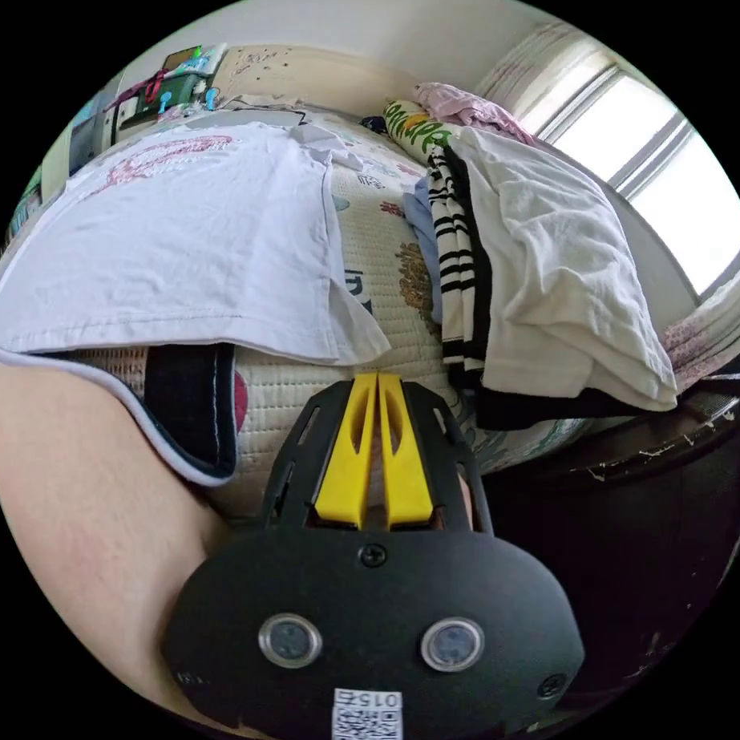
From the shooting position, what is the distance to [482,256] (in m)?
0.227

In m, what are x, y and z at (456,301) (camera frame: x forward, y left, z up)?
(0.243, -0.098, 0.079)

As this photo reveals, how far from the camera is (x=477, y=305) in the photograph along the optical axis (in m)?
0.221

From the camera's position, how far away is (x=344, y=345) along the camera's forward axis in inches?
8.80

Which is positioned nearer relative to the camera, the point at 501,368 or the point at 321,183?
the point at 501,368

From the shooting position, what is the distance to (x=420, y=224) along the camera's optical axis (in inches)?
14.65

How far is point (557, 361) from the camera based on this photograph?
0.162 meters

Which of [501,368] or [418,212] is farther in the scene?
[418,212]

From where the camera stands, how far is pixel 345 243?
29.6 centimetres

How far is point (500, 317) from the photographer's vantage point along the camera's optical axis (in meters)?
0.190

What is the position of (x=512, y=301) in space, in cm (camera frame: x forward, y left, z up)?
(17.0, -12.4, 6.1)

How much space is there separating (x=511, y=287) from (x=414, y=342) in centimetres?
12.6

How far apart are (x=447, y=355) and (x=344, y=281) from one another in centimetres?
14.6

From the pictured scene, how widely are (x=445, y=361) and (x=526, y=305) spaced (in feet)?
0.374

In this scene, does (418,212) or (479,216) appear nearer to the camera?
(479,216)

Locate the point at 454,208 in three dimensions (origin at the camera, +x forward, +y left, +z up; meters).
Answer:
(0.280, -0.125, 0.246)

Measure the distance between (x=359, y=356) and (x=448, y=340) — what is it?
4.16 inches

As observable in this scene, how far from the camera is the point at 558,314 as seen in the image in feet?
0.481

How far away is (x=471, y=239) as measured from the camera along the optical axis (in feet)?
0.812

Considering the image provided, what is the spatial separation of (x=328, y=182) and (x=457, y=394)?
46.0 centimetres

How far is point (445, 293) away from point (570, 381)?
167 mm
